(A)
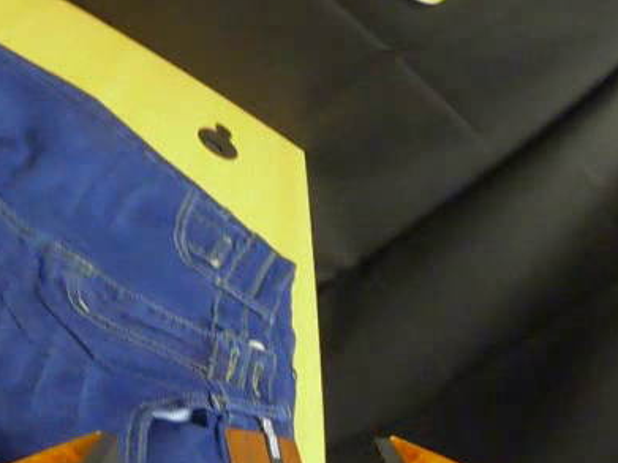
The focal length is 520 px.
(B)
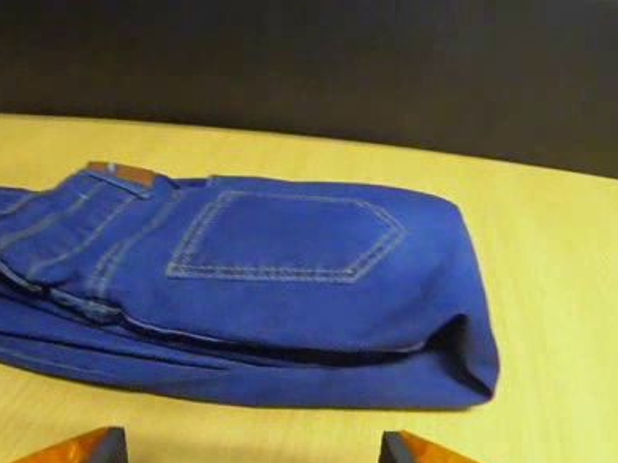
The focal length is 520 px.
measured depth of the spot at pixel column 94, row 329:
25.7 centimetres.
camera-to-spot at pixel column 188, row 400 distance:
23.2 centimetres.
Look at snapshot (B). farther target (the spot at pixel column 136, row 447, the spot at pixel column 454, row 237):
The spot at pixel column 454, row 237.
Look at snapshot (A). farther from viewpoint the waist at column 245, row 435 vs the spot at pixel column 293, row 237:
The spot at pixel column 293, row 237.
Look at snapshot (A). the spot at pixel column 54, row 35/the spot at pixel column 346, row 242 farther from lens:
The spot at pixel column 346, row 242.
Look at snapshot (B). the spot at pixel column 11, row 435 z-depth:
19.5 centimetres.
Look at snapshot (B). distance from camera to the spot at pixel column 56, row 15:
44.3 centimetres.
